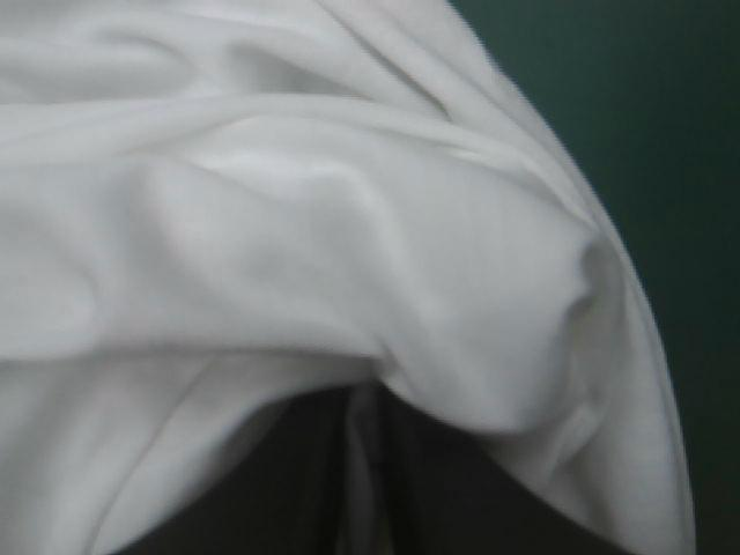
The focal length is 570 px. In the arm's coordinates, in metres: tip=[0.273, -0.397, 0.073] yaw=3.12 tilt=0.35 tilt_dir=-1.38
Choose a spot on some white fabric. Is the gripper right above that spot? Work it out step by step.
White fabric: pixel (268, 201)
Spot straight below the gripper: (372, 399)
Error right in the image ≈ -0.015 m
Error up in the image ≈ 0.041 m
Image right, in the arm's axes = (cos(yaw), sin(yaw)) = (cos(3.12), sin(3.12)) = (-1.000, 0.022)
Image up, in the arm's axes = (-sin(yaw), cos(yaw)) = (-0.022, -1.000)
Move = error right * image right + error up * image up = -0.015 * (-1.000, 0.022) + 0.041 * (-0.022, -1.000) = (0.014, -0.041) m
New position = tip + move = (0.273, -0.397) + (0.014, -0.041) = (0.287, -0.438) m
Length of the move = sqrt(0.014^2 + (-0.041)^2) = 0.043 m
Lined up (within 0.02 m)? 0.043 >= 0.02, so no
